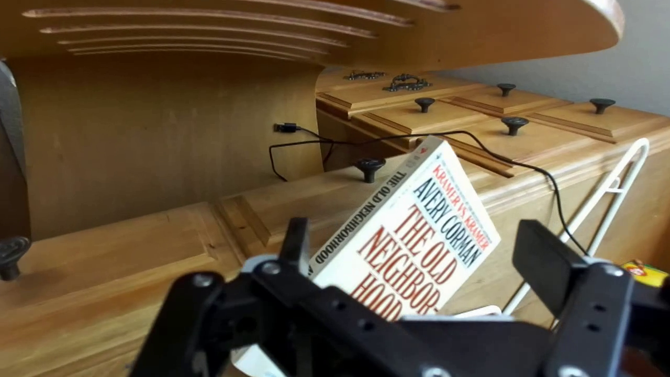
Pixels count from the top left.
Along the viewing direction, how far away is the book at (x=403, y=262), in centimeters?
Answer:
24.5 centimeters
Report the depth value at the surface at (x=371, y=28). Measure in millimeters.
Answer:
263 millimeters
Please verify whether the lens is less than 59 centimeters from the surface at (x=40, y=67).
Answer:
yes
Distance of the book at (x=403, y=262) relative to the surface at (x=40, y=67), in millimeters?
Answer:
427 millimeters
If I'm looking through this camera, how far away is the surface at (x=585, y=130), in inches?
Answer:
18.6 inches
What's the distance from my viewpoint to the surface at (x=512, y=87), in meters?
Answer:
0.645 meters
